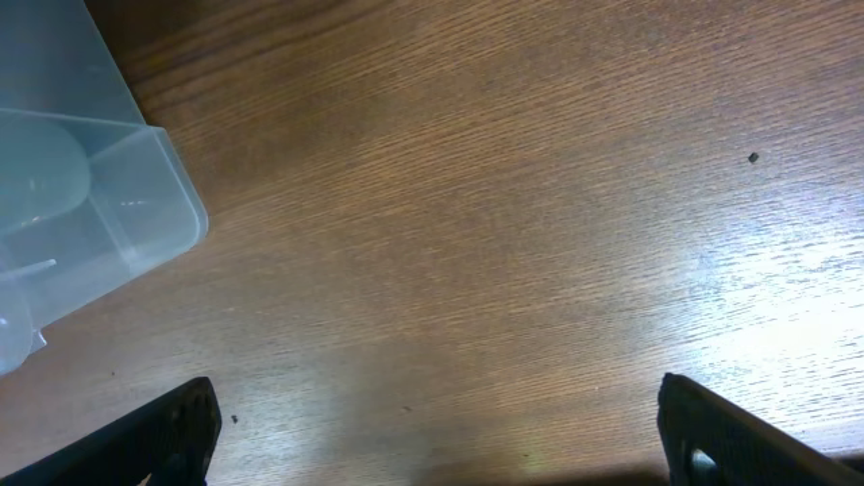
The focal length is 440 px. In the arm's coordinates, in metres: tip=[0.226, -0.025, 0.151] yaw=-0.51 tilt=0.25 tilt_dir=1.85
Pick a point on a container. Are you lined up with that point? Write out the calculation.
Container: at (103, 215)
Spot straight below the gripper: (480, 233)
Offset right in the image ≈ -0.252 m
Offset up in the image ≈ 0.001 m
Image right, in the arm's axes = (cos(yaw), sin(yaw)) = (cos(-0.51), sin(-0.51)) = (0.873, -0.488)
Image up, in the arm's axes = (-sin(yaw), cos(yaw)) = (0.488, 0.873)
Move = offset right × image right + offset up × image up = -0.252 × (0.873, -0.488) + 0.001 × (0.488, 0.873) = (-0.220, 0.124) m
New position = tip + move = (0.226, -0.025) + (-0.220, 0.124) = (0.006, 0.099) m
Distance to move = √((-0.220)² + 0.124²) = 0.253 m
Lined up (within 0.02 m)? 0.253 ≥ 0.02, so no
